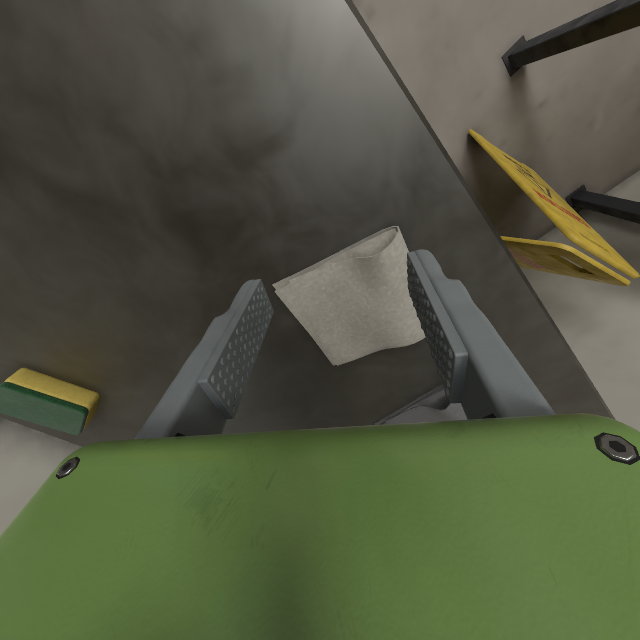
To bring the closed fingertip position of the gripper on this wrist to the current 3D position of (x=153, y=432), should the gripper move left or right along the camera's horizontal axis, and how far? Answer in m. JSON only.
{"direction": "left", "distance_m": 0.053}

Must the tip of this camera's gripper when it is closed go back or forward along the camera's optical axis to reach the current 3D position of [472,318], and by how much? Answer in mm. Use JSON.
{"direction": "back", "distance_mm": 65}

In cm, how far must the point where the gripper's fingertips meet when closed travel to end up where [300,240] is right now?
11.4

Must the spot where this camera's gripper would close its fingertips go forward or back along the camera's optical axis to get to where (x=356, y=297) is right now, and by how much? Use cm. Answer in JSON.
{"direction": "forward", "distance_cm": 11.9}

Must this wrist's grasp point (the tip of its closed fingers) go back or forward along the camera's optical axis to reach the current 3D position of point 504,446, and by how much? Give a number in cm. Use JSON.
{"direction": "back", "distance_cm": 10.5}

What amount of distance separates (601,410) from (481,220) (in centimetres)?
37.3

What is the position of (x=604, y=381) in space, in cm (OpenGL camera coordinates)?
(73.6, -15.9, -68.7)

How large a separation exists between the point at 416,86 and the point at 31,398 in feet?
3.833

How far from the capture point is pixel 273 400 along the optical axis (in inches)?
14.69

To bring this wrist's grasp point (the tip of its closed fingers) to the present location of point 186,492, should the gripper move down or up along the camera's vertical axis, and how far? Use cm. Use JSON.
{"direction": "down", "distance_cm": 5.1}

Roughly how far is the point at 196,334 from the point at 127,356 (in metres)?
0.100

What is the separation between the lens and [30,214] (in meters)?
0.231

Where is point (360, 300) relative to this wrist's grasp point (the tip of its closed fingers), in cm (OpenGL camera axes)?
(3.2, -0.3, -11.8)

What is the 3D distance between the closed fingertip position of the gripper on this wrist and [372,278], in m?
0.104

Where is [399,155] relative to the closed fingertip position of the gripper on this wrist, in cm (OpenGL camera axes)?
(5.3, 10.5, -6.0)

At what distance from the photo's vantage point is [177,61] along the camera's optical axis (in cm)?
17.5

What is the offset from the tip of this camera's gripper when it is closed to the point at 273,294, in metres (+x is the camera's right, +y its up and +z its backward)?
(-0.056, 0.005, -0.131)

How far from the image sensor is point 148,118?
0.631ft

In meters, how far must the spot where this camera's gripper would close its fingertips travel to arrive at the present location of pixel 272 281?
0.136

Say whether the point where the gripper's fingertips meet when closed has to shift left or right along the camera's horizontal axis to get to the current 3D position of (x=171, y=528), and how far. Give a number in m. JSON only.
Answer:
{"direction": "left", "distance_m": 0.031}
